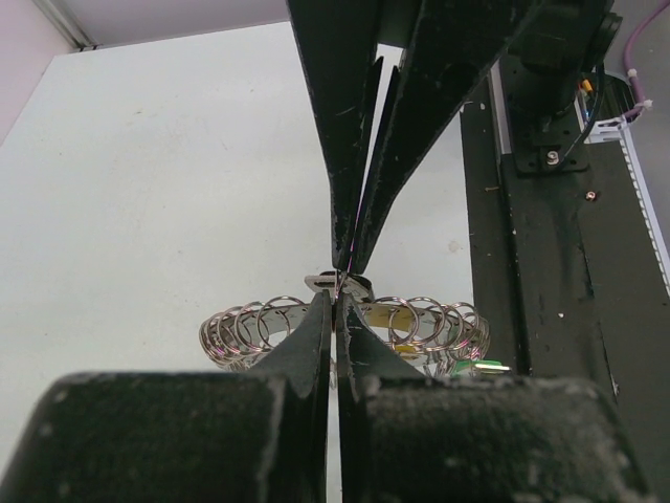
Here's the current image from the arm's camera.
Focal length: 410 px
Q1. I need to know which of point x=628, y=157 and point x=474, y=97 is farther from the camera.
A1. point x=474, y=97

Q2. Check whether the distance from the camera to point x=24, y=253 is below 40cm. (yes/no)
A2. no

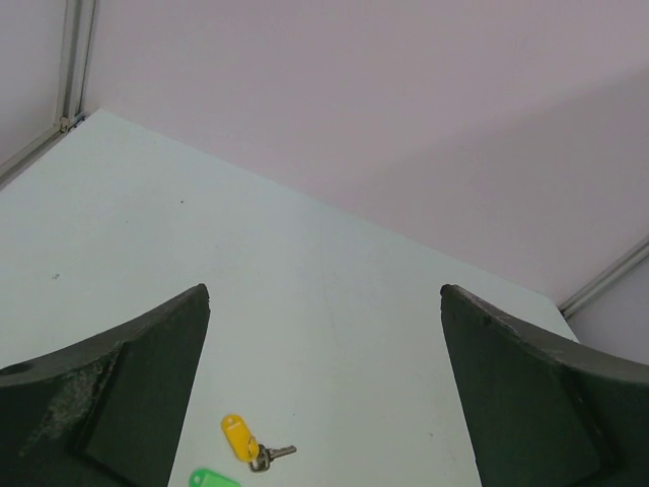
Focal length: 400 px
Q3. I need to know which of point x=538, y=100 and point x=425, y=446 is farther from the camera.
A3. point x=538, y=100

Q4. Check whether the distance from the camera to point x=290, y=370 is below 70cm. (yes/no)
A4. yes

